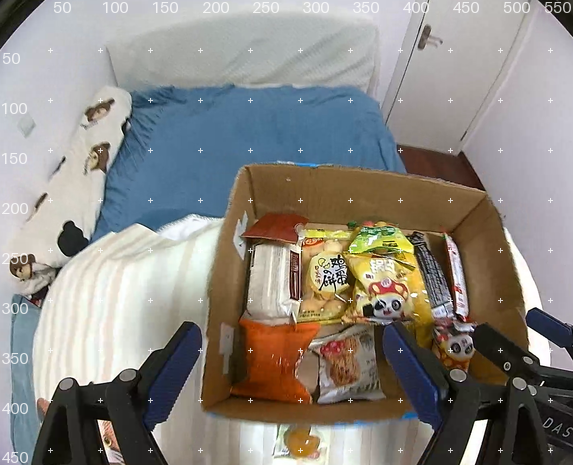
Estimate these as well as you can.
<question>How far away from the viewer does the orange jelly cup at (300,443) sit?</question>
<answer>7.7 inches.</answer>
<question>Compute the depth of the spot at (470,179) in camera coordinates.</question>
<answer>62.4 inches.</answer>
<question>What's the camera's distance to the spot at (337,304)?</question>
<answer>10.2 inches.</answer>
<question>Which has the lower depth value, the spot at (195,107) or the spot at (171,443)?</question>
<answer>The spot at (171,443).</answer>
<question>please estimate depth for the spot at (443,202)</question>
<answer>10.9 inches.</answer>
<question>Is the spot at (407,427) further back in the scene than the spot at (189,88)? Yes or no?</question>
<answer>No.</answer>
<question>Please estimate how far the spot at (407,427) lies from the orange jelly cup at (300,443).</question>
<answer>5.2 inches.</answer>
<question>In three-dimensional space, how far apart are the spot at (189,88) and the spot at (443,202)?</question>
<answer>53.9 inches.</answer>
